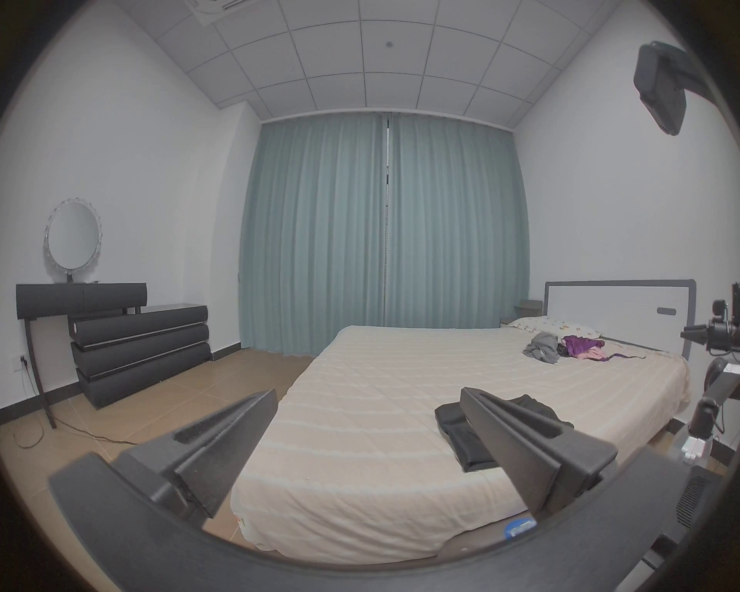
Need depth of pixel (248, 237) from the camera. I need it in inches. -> Around 79.7 in.
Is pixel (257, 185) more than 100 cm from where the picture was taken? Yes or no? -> Yes.
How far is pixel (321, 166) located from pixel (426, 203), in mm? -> Around 1226 mm.
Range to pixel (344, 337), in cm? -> Around 132.8 cm.
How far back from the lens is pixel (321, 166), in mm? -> Around 1958 mm.
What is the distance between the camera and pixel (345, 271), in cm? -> Around 199.6 cm.
